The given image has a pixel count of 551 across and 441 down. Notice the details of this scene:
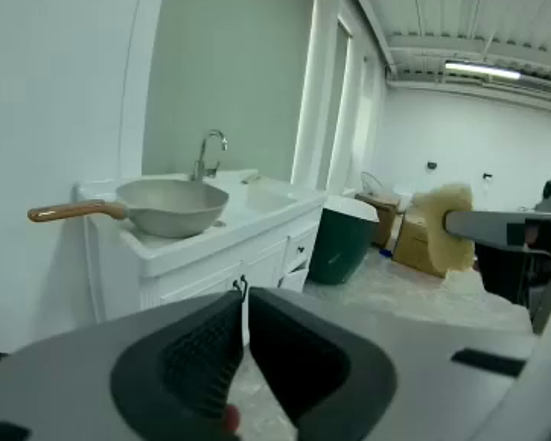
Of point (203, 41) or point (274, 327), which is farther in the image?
point (203, 41)

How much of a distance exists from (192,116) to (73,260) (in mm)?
871

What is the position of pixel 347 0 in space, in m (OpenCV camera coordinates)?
(0.968, -2.542, 1.941)

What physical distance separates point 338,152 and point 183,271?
3.051 metres

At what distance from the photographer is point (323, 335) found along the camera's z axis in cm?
7.5

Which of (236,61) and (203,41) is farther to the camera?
(236,61)

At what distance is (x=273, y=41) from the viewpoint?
54.45 inches

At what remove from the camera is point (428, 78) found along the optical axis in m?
4.272

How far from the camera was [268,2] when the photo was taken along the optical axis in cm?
118.7

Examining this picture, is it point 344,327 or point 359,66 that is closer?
point 344,327

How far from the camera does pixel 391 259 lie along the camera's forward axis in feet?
8.279

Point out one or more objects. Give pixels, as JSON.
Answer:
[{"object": "pan", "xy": [168, 209]}]

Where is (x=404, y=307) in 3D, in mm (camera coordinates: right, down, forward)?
(1017, 717, 1742)

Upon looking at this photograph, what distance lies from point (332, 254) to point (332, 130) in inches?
73.02

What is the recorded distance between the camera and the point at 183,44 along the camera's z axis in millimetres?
844

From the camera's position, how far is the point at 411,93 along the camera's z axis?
180.89 inches

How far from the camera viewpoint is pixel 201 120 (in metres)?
1.121

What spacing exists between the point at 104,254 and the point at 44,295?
0.401 meters
